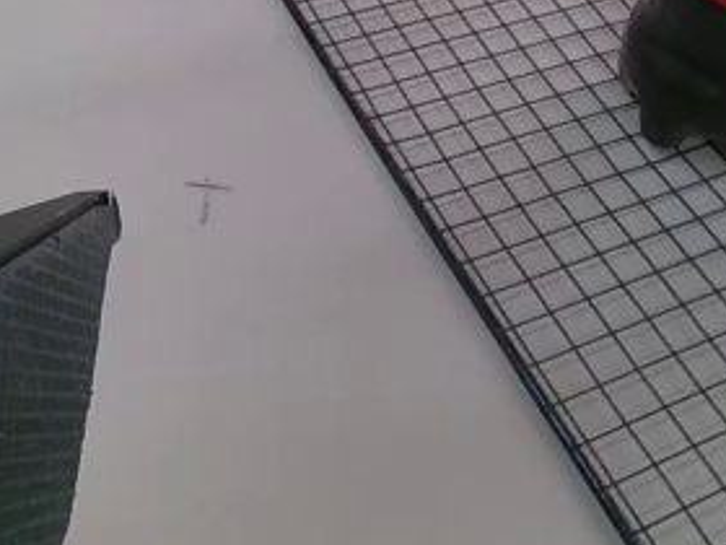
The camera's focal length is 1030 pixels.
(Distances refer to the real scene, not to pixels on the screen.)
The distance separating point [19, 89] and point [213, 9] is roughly 7.4 cm.
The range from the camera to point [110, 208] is 10.5 cm.
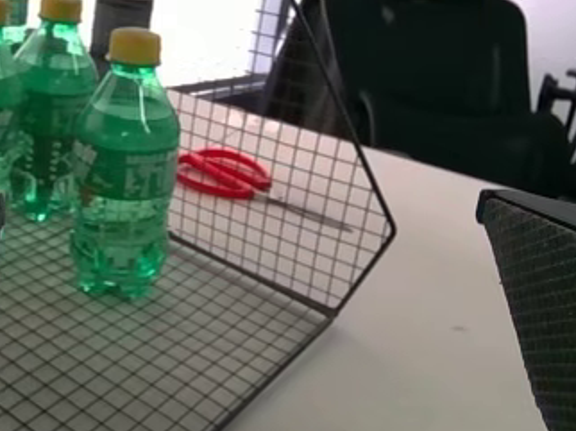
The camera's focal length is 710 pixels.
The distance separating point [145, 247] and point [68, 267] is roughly 6.4 cm.
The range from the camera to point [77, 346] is 37.3 cm.
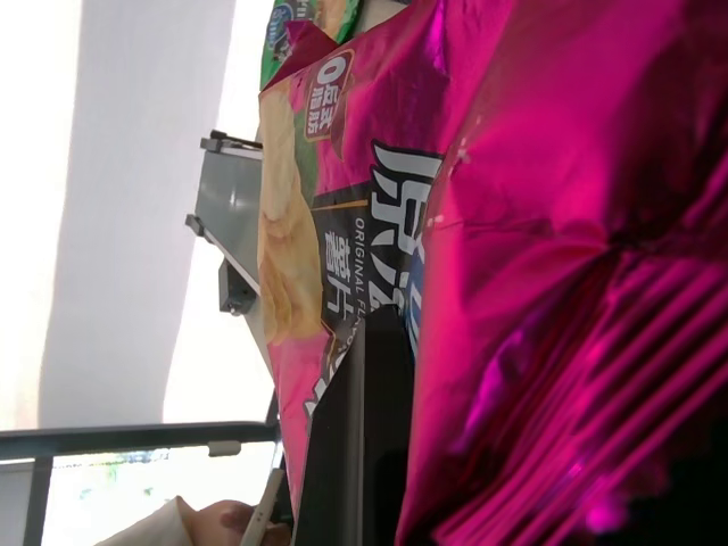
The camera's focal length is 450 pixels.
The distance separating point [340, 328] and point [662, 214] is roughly 8.2 cm.
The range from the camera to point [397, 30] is 8.7 cm.
